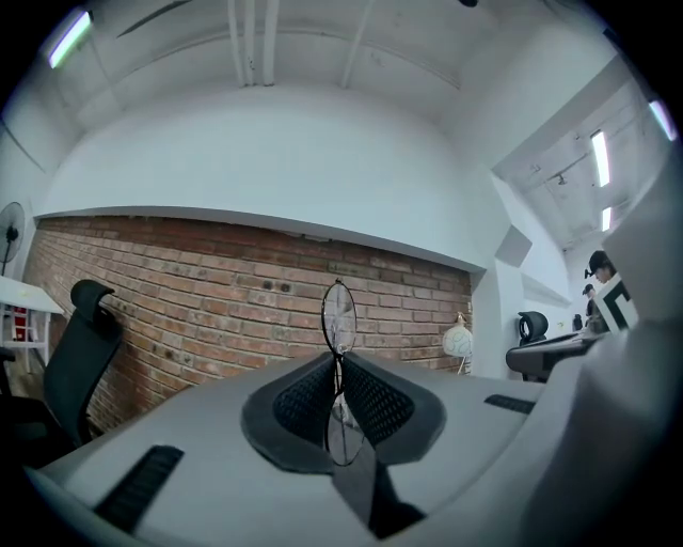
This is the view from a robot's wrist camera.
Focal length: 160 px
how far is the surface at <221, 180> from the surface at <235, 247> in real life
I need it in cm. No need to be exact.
roughly 29 centimetres
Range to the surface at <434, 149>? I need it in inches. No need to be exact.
roughly 37 inches
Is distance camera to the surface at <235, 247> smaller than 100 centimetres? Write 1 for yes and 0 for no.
1
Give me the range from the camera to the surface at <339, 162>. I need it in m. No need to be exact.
roughly 0.65 metres
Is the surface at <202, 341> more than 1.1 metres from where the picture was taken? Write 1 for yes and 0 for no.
0
